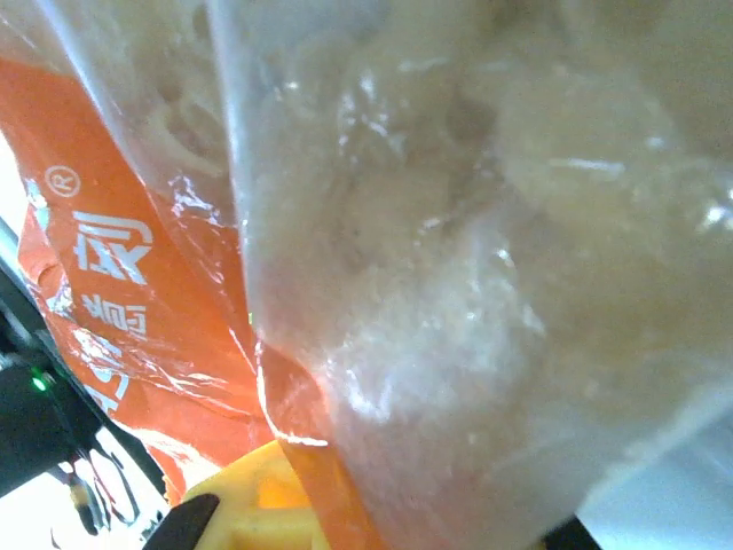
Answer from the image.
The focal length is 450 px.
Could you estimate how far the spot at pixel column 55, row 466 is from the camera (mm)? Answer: 236
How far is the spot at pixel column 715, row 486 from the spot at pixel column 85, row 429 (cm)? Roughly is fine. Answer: 27
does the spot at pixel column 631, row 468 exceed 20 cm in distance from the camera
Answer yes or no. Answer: no
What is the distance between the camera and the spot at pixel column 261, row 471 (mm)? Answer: 69
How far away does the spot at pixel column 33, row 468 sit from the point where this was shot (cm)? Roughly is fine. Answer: 22
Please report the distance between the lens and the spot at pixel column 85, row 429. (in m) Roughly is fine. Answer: 0.24
